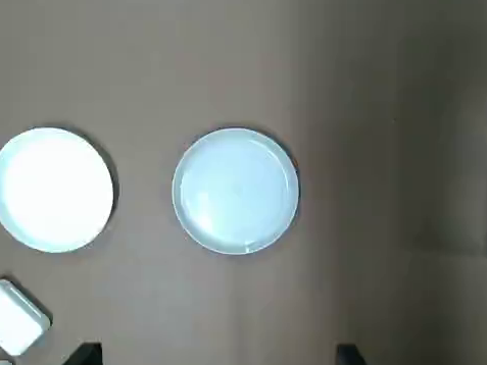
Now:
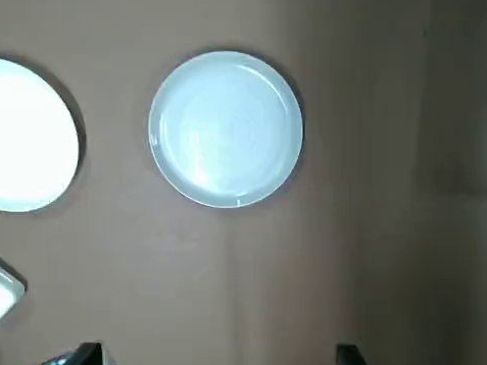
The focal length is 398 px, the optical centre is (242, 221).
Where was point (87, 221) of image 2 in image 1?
[113, 263]
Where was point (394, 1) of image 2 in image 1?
[370, 96]
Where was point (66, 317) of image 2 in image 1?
hidden
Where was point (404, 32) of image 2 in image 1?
[379, 118]
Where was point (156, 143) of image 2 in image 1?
[178, 199]
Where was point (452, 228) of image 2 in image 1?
[428, 279]
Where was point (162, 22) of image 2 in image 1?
[190, 106]
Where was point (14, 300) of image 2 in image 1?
[41, 332]
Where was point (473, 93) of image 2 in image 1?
[437, 166]
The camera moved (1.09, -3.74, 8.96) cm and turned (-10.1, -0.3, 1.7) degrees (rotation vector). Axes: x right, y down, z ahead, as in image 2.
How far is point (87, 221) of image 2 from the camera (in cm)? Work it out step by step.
Match in image 1: (113, 263)
Lens distortion: small
With the camera's turn undone = (113, 263) rotated by (10.1, 0.3, -1.7) degrees = (116, 196)
Disparity in x = 116 − 87 = 29 px
Pixels from centre = 116 − 242 = -126 px
Depth = (focal length × move right − pixels from centre × move ahead) ÷ disparity = (398 × 1.09 − (-126) × 8.96) ÷ 29 = (433.82 − (-1128.96)) ÷ 29 = 1562.78 ÷ 29 = 53.9 cm
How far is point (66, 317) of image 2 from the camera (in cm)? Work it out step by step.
Match in image 1: hidden, so can't triangulate
Depth ≈ 58.5 cm
